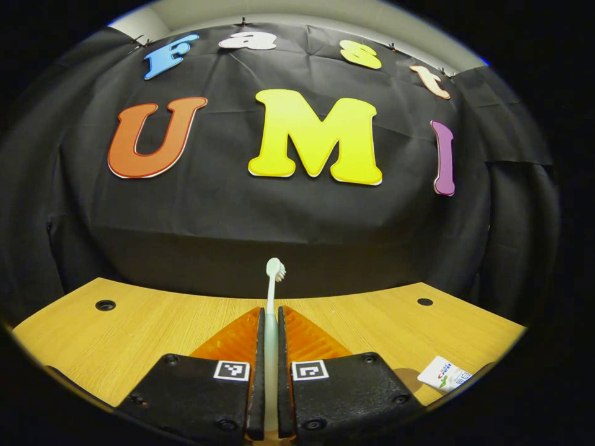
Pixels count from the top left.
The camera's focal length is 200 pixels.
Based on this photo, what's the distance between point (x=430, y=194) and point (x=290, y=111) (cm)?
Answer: 49.4 centimeters
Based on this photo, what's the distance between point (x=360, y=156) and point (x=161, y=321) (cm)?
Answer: 63.0 centimeters
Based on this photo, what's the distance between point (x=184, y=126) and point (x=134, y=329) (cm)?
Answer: 54.6 centimeters
